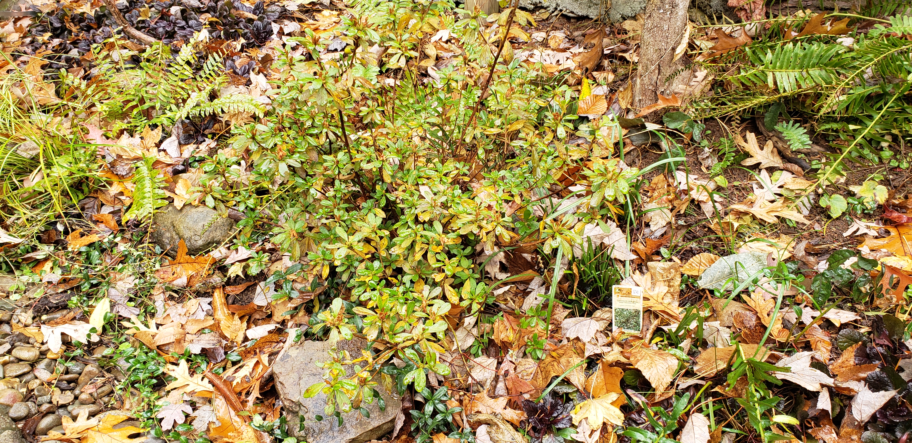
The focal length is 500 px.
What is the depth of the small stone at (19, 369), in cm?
228.5
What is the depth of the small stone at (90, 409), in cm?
218.2
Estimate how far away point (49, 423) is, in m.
2.133
